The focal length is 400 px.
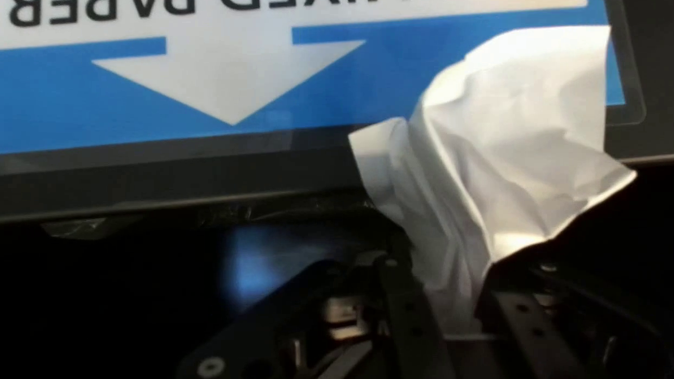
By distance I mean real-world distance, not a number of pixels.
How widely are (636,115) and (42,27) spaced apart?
220 mm

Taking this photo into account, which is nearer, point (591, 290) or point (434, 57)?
point (591, 290)

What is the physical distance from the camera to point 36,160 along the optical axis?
0.461ft

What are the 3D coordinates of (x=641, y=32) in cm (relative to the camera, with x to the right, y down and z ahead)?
(11.4, -5.9, 15.1)

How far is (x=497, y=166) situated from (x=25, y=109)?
6.50 inches

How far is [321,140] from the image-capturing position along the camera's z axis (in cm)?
14.2

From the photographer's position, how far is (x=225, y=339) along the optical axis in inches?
3.57

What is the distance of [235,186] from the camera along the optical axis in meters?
0.140

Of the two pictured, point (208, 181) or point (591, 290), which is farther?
point (208, 181)

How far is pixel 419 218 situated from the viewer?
136mm

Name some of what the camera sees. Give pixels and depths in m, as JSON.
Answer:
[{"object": "crumpled white paper", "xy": [513, 133], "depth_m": 0.128}, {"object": "MIXED PAPER label", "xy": [225, 79], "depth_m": 0.144}, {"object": "bin", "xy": [176, 207], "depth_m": 0.141}]

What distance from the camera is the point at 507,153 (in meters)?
0.128

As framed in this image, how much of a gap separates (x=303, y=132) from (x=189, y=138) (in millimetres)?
40

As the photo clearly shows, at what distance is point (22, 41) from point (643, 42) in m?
0.231

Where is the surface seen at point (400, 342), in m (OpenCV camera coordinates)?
(0.013, 0.032, 0.083)

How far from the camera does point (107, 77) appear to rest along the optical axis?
144 mm

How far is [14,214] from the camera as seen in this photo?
0.456ft
